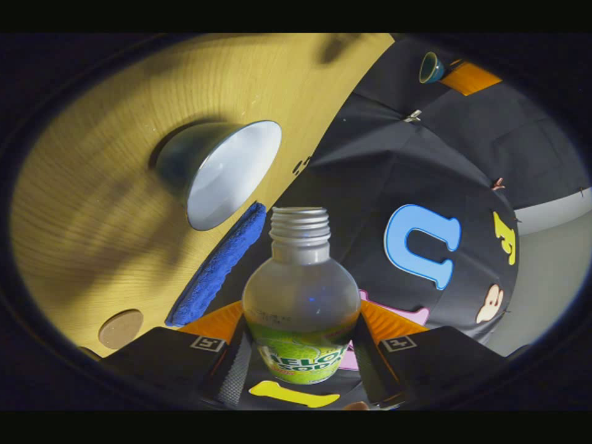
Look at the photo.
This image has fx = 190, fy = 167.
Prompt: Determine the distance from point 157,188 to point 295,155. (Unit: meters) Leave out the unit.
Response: 0.384

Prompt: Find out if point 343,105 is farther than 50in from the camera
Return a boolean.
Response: false

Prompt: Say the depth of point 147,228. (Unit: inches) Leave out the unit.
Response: 4.6

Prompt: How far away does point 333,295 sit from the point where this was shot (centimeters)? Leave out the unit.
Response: 8.6

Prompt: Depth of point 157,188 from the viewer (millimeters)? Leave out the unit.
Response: 109

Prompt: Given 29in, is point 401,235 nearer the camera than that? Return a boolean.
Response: true

